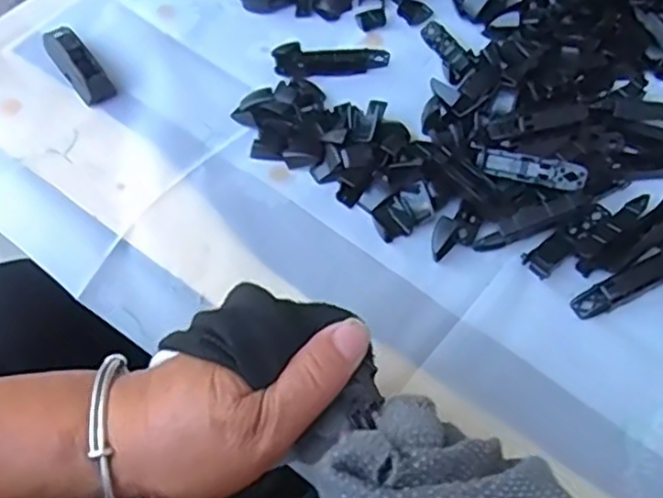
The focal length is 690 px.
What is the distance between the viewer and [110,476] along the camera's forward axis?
0.250 meters

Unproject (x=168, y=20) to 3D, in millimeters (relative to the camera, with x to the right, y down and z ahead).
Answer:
(-118, -165, 498)

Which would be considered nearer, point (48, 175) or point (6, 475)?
point (6, 475)

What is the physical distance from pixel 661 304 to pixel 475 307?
0.329ft

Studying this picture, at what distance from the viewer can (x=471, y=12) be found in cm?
49.5

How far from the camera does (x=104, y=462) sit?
0.248 metres

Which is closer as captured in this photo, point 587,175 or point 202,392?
point 202,392

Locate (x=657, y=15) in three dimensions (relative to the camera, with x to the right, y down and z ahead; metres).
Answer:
(0.221, -0.158, 0.473)

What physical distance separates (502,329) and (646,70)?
22.9cm

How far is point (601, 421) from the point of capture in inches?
13.53

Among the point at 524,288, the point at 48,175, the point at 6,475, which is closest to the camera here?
the point at 6,475

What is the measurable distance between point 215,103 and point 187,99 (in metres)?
0.022

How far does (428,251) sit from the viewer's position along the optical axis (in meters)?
0.394

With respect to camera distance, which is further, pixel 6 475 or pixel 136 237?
pixel 136 237

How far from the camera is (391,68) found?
1.565 feet

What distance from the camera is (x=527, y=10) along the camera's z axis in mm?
479

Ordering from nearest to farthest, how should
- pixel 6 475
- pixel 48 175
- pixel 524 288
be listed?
pixel 6 475 → pixel 524 288 → pixel 48 175

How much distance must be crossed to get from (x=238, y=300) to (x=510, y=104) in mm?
247

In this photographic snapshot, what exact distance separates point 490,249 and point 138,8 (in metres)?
0.305

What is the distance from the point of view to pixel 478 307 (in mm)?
377

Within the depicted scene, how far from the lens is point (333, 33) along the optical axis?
0.498m

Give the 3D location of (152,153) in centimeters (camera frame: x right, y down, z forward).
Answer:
(-11.2, -6.0, 42.9)

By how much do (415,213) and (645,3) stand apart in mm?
232
